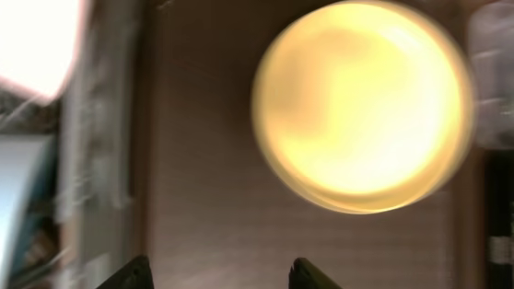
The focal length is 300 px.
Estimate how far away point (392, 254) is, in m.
0.269
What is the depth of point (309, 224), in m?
0.268
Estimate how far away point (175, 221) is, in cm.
26.5
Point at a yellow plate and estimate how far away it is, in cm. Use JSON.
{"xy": [363, 91], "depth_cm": 27.3}
